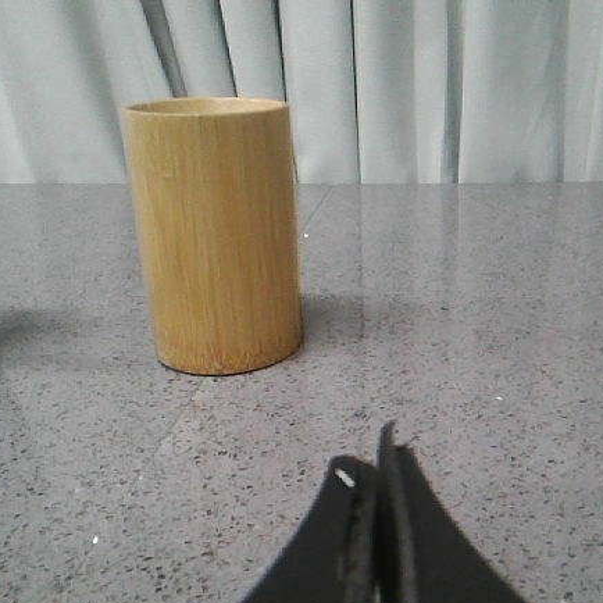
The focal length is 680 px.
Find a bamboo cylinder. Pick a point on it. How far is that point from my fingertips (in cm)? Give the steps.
Where the fingertips would meet: pixel (378, 505), depth ≈ 11.7 cm
Bamboo cylinder: pixel (209, 159), depth ≈ 31.0 cm
Forward = object depth - fingertip depth = 31.0 - 11.7 = 19.3 cm
Right of the fingertips ≈ -7.2 cm
Down from the fingertips ≈ -10.3 cm
Straight-line distance = sqrt(forward^2 + right^2 + down^2) = sqrt(19.3^2 + (-7.2)^2 + (-10.3)^2) = 23.0 cm
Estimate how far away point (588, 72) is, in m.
0.687
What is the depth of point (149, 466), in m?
0.284
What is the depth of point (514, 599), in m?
0.072
